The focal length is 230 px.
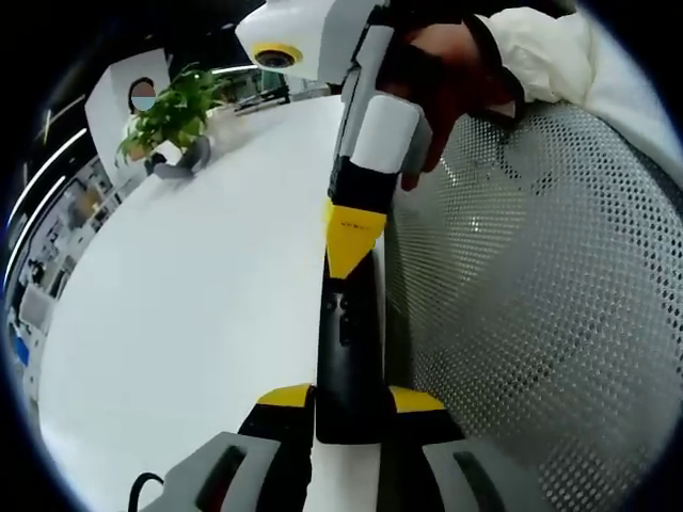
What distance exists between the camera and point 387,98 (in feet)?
0.215

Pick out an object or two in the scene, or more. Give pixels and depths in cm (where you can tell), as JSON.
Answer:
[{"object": "leafy green plant", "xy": [170, 108]}, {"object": "black remote control", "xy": [348, 356], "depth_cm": 11.5}, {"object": "grey mesh chair", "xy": [535, 299]}]

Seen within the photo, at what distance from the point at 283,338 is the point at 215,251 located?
142mm

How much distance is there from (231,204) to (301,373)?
0.847 ft

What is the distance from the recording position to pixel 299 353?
0.452ft

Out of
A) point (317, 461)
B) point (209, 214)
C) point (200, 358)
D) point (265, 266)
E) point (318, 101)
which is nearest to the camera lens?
point (317, 461)

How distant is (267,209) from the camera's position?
24.8 cm

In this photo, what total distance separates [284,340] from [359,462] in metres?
0.093

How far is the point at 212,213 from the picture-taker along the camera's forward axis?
26.8 centimetres

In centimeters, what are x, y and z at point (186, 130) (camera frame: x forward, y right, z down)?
(38.3, -44.2, -37.6)

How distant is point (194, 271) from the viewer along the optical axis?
19.9 centimetres

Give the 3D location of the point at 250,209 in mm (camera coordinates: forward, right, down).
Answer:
(255, -129, -79)

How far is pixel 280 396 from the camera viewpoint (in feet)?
0.283

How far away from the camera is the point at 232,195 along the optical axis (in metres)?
0.293

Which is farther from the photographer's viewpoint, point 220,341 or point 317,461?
point 220,341

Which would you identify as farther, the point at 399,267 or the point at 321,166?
the point at 321,166

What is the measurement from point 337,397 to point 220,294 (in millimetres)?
140

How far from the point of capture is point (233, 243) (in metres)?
0.217
